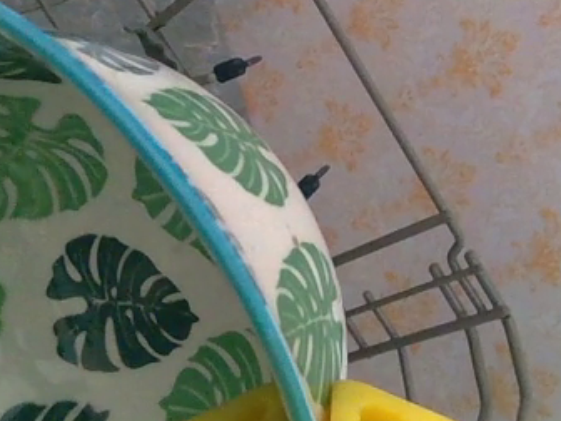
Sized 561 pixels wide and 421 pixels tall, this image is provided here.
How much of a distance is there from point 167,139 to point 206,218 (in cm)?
1.2

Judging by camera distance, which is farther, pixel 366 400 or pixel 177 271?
pixel 177 271

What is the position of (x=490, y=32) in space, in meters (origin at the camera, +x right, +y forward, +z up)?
(0.142, 0.426, 0.120)

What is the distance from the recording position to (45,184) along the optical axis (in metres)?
0.15

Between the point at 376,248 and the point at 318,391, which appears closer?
the point at 318,391

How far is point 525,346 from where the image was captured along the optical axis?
414 mm

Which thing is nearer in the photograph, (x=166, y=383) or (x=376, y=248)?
(x=166, y=383)

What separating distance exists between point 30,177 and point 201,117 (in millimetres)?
73

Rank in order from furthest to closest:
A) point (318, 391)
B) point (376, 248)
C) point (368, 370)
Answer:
1. point (368, 370)
2. point (376, 248)
3. point (318, 391)

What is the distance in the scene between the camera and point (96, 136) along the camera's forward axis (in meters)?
0.13

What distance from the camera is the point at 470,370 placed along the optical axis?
1.439 feet

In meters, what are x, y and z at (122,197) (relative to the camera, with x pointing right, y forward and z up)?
(-0.035, 0.147, 0.003)

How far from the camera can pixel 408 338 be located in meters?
0.33

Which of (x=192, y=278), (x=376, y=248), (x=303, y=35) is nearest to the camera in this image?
(x=192, y=278)

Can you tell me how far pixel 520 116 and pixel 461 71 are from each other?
0.05 metres

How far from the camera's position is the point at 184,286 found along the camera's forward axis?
0.15 m

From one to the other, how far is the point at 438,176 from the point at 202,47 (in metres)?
0.19

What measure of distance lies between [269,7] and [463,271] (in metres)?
0.34

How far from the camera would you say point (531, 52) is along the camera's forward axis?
1.339 feet

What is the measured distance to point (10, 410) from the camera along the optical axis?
0.504 feet

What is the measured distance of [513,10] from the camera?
1.361 feet

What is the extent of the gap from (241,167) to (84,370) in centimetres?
9.4

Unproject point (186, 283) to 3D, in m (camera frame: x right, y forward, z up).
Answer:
(-0.021, 0.149, -0.016)
